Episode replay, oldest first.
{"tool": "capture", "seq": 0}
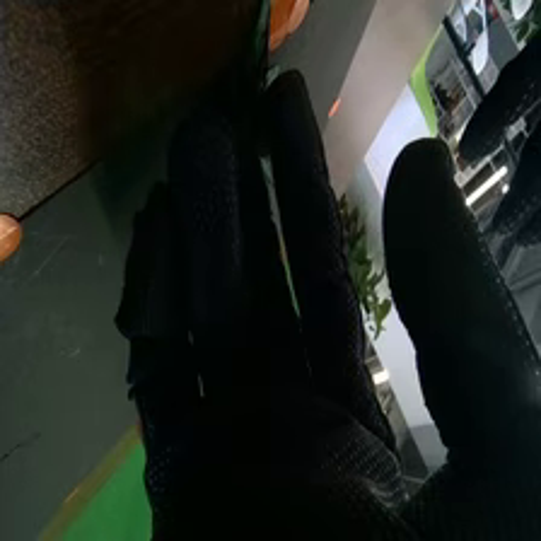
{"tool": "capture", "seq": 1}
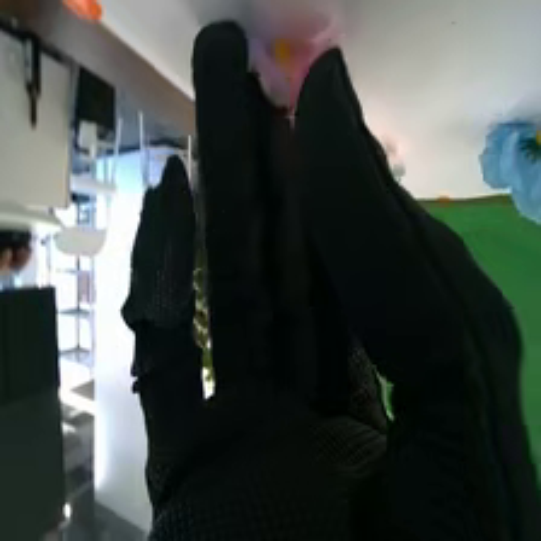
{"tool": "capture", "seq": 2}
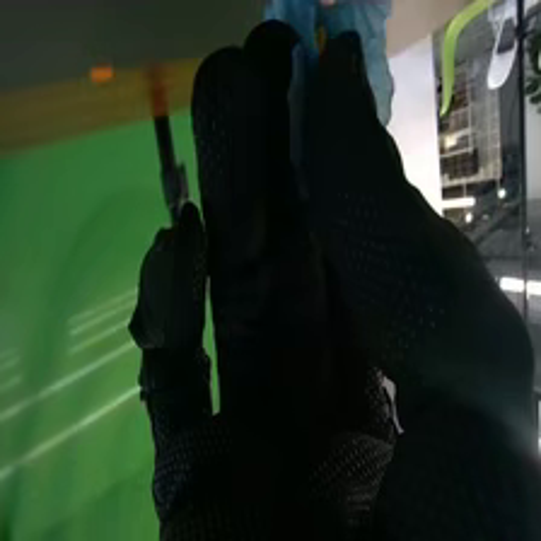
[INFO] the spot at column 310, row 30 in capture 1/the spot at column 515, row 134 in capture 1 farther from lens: The spot at column 515, row 134 in capture 1.
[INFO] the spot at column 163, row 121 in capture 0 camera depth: 108 millimetres.
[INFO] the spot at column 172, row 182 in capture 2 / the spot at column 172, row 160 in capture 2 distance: 18 millimetres.
